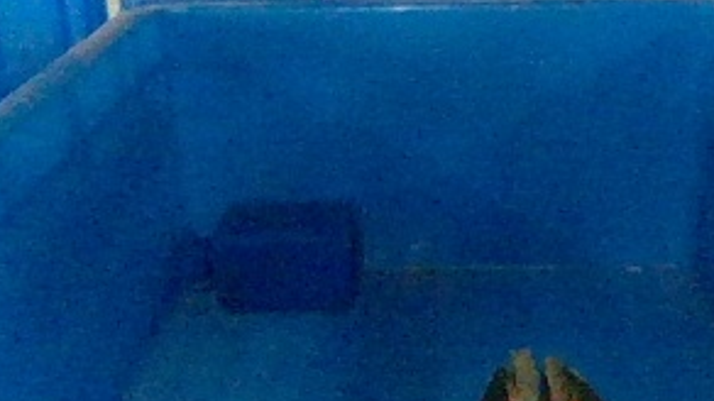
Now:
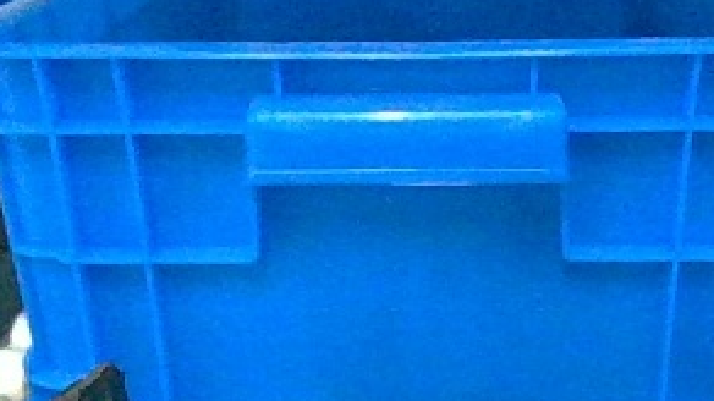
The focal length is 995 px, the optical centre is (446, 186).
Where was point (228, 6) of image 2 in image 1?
[163, 144]
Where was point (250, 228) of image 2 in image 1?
out of view
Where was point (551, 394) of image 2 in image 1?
out of view
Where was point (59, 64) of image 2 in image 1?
out of view
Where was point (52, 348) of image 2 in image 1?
out of view
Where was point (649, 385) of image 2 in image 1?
out of view
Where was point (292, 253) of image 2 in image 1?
out of view
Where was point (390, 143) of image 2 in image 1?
out of view
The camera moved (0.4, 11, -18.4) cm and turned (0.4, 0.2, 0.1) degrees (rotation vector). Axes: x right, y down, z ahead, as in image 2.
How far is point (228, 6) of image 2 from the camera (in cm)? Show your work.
Match in image 1: (163, 144)
Lens distortion: small
Without the rotation = (163, 144) rotated by (-0.4, -0.2, -0.1) degrees = (159, 151)
Shift in y = 151 - 6 = 145 px
Pixels from centre = 151 - 186 = -35 px
Depth = (focal length * move down - pixels from centre * move ahead) / shift = (995 * 11 - (-35) * (-18.4)) / 145 = (10945 - 644) / 145 = 10301 / 145 = 71.0 cm
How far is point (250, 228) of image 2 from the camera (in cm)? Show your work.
Match in image 1: out of view, so can't triangulate
Depth: about 34.2 cm
